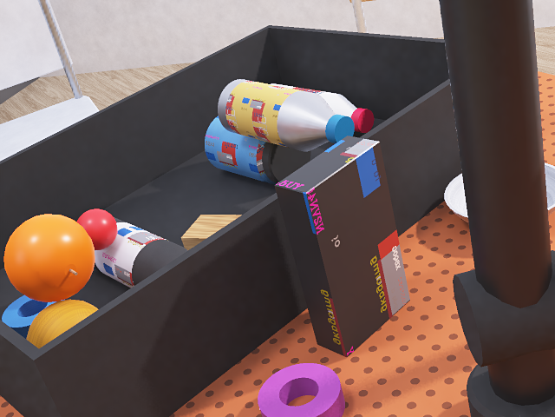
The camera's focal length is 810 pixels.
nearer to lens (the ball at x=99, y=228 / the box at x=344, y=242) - the box
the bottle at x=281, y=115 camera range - 85.5 centimetres
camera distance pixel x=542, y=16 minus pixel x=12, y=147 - 108.8 centimetres
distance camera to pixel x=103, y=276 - 89.3 centimetres
